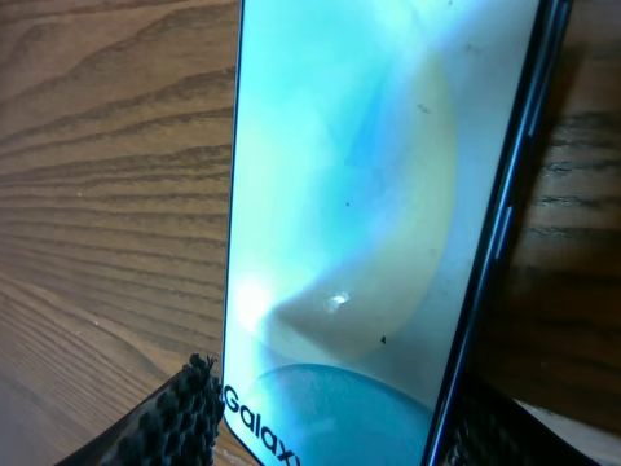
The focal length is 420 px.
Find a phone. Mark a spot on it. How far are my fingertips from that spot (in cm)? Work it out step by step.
Where the fingertips would meet: at (339, 385), depth ≈ 9.5 cm
Phone: at (393, 86), depth ≈ 8.6 cm
Forward = object depth - fingertip depth = 8.6 - 9.5 = -0.9 cm
Right of the fingertips ≈ 1.1 cm
Down from the fingertips ≈ -6.5 cm
Total distance = √(forward² + right² + down²) = √((-0.9)² + 1.1² + (-6.5)²) = 6.7 cm
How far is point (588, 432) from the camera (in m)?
0.090
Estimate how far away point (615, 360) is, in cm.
8.4
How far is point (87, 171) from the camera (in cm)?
16.4
